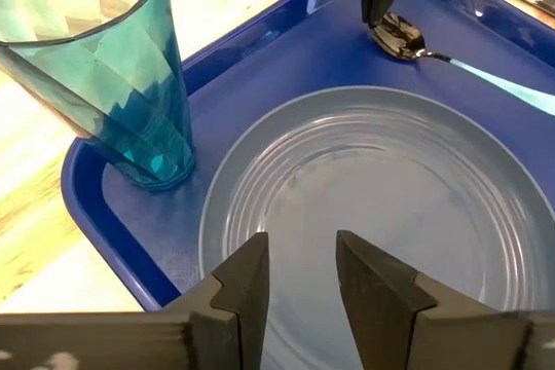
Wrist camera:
Question: Estimate the distance from the fingertips to the spoon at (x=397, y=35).
Answer: The fingertips are 308 millimetres from the spoon.

